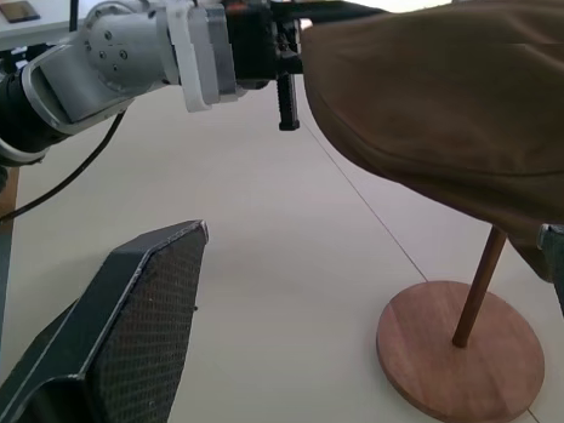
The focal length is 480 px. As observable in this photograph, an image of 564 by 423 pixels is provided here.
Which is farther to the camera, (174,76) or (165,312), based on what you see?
(174,76)

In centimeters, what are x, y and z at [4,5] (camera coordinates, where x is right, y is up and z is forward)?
(-70.5, 52.5, 122.9)

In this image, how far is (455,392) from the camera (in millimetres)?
380

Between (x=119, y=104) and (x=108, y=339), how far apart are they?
0.989 feet

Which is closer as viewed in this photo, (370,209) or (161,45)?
(161,45)

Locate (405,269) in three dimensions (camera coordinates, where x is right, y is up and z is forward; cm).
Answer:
(13.0, -6.1, 49.5)

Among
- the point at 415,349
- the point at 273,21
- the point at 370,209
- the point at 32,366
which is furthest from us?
the point at 370,209

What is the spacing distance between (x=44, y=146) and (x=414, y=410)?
349 mm

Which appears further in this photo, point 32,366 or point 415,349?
point 415,349

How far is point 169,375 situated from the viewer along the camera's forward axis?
0.082 m

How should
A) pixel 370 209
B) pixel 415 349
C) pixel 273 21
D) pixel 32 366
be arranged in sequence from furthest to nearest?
pixel 370 209 → pixel 415 349 → pixel 273 21 → pixel 32 366

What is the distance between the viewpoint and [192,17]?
282 millimetres

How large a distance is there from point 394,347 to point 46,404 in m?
0.390

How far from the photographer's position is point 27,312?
45.5 centimetres

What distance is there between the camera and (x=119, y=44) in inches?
11.81

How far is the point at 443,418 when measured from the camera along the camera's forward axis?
368 mm

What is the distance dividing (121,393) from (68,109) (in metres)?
0.306

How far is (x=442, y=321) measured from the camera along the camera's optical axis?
43.3cm

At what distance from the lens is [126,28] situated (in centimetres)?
29.4

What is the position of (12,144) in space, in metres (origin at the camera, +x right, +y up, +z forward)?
(-0.192, 0.048, 0.347)

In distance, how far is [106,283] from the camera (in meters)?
0.072

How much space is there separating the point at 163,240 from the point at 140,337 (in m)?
0.019

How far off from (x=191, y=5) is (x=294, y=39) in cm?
6.5
